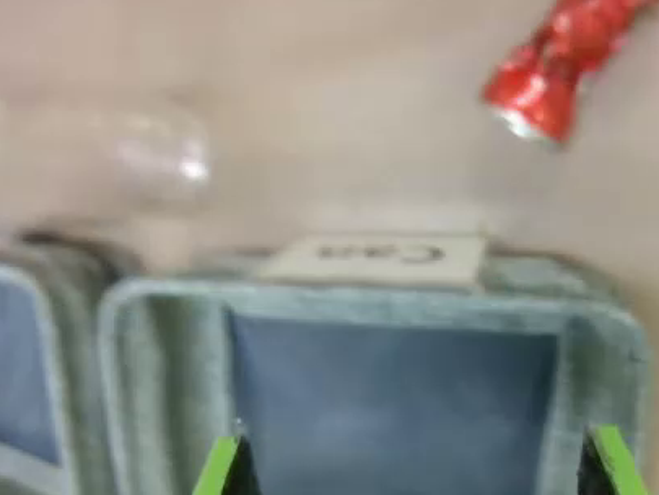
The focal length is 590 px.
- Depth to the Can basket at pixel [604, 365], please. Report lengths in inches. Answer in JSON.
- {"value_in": 11.6}
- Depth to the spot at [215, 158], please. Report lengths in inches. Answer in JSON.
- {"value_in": 15.1}
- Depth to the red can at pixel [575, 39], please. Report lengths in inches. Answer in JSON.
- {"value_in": 10.5}
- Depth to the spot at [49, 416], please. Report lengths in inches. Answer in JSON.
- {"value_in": 17.7}
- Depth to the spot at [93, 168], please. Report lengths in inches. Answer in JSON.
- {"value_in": 16.5}
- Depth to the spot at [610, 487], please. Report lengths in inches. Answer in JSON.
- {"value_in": 3.9}
